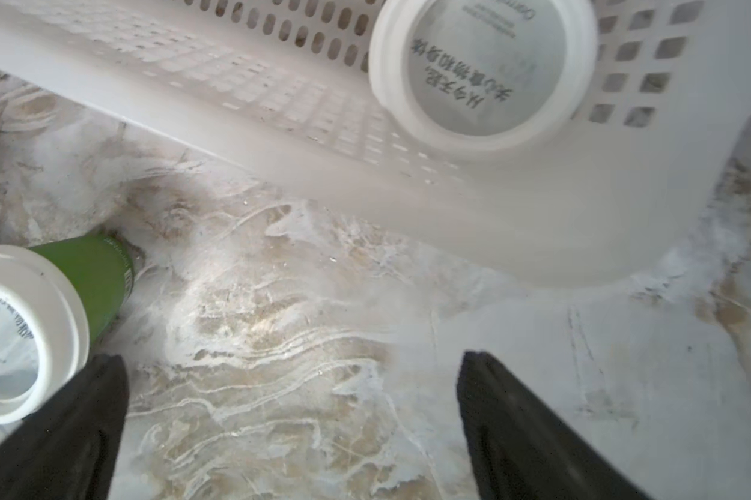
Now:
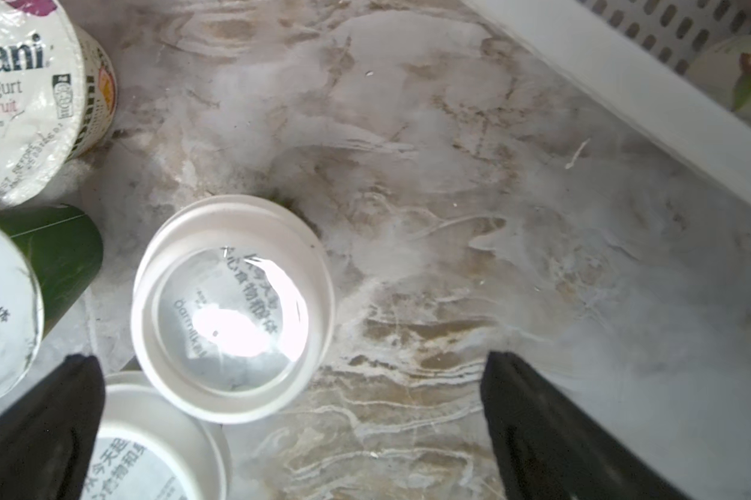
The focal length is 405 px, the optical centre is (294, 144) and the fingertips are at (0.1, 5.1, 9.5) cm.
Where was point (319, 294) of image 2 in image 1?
[39, 314]
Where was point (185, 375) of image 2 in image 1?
out of view
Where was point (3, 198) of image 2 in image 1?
out of view
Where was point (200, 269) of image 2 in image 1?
out of view
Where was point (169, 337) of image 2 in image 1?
out of view
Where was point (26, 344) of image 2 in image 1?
out of view
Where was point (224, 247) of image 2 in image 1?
out of view
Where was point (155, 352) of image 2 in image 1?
out of view
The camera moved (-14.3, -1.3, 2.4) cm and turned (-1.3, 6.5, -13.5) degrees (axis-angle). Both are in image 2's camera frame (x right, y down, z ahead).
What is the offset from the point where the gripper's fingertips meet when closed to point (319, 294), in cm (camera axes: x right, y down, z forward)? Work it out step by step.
In image 1: (39, 314)
Lens distortion: small
With the camera's turn undone = (39, 314) rotated by (1.3, -6.5, 13.5) degrees = (-63, 243)
Shift in x = -63 − 319 = -382 px
Pixels from centre = -63 − 294 = -357 px
Depth = (focal length × move right − pixels from centre × move ahead) ÷ shift = (405 × (-14.3) − (-357) × 2.4) ÷ (-382) = (-5791.5 − (-856.8)) ÷ (-382) = -4934.7 ÷ (-382) = 12.9 cm
Right of the camera ≈ 0.8 cm
Down from the camera ≈ 4.4 cm
Offset = (right, down, depth) − fingertips = (0.8, 4.4, 12.9) − (0.1, 5.1, 9.5) = (0.7, -0.7, 3.4) cm
Is that point where the fingertips would close? no
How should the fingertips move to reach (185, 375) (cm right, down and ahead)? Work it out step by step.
In image 1: out of view, so can't triangulate
Depth by eye ≈ 13.8 cm
Right of the camera ≈ -3.7 cm
Down from the camera ≈ 7.3 cm
Offset = (right, down, depth) − fingertips = (-3.7, 7.3, 13.8) − (0.1, 5.1, 9.5) = (-3.8, 2.2, 4.3) cm
Is that point where the fingertips would close? no
